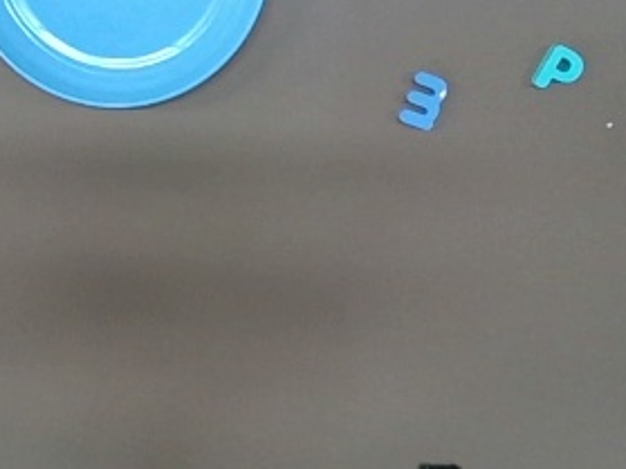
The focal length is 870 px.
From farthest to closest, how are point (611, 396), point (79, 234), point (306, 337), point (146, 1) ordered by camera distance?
point (611, 396), point (306, 337), point (79, 234), point (146, 1)

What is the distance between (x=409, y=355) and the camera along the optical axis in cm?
65.9

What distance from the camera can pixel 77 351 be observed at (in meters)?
0.629

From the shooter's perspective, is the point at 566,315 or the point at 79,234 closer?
the point at 79,234

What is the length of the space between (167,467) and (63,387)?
0.101 meters

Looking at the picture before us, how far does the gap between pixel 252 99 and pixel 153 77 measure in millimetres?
69

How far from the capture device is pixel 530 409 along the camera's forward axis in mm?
684

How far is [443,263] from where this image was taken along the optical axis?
639mm

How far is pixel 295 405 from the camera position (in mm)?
661

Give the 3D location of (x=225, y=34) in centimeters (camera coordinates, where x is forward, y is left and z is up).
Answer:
(55.3, 5.7, 13.0)

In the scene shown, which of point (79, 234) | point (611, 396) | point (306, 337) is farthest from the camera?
point (611, 396)

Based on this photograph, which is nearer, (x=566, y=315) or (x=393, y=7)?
(x=393, y=7)

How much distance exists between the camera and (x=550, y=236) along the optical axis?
0.642 meters

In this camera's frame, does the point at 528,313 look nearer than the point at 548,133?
No

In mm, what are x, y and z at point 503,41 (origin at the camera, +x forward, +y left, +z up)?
(593, -127, 131)

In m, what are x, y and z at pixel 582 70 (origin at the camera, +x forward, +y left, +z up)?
(0.605, -0.181, 0.112)

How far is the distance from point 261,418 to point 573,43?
347mm

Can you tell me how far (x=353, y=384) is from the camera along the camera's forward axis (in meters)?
0.661

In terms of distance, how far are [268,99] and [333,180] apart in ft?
0.240

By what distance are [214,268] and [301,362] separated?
0.320 feet

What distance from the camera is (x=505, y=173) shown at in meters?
0.623

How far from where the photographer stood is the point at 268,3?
1.856 feet

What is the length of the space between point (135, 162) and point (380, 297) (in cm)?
20.0
